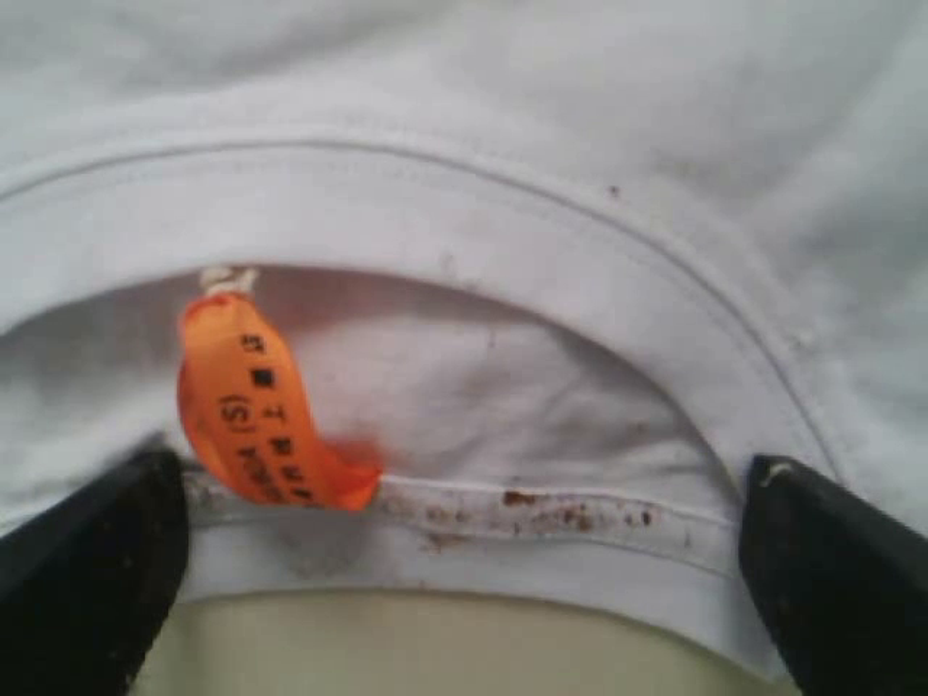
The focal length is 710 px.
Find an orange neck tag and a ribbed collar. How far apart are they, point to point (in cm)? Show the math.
Orange neck tag: at (247, 406), depth ≈ 9.4 cm
Ribbed collar: at (479, 219), depth ≈ 10.8 cm
Offset in the image plane ≈ 4.1 cm
Depth offset = 10.8 − 9.4 = 1.4 cm
Straight-line distance = √(offset in the image plane² + depth offset²) = √(4.1² + 1.4²) = 4.3 cm
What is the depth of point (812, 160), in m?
0.111
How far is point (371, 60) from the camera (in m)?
0.105
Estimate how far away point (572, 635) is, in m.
0.134
